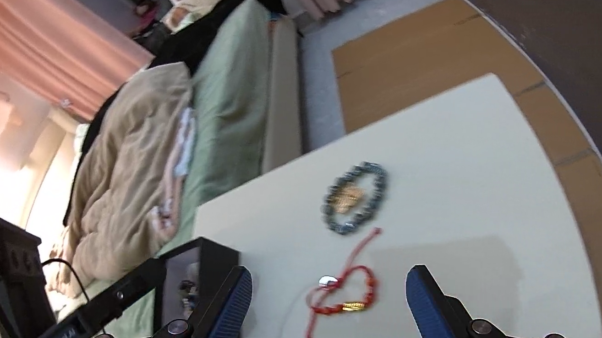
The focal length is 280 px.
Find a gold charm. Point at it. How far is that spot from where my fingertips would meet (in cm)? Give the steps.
Where the fingertips would meet: pixel (329, 276), depth ≈ 12.9 cm
Gold charm: pixel (349, 196), depth ≈ 26.0 cm
Forward = object depth - fingertip depth = 26.0 - 12.9 = 13.1 cm
Right of the fingertips ≈ 2.0 cm
Down from the fingertips ≈ -3.8 cm
Total distance = √(forward² + right² + down²) = √(13.1² + 2.0² + (-3.8)²) = 13.8 cm
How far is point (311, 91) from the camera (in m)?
1.162
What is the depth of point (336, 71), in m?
1.127
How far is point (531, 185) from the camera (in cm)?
17.2
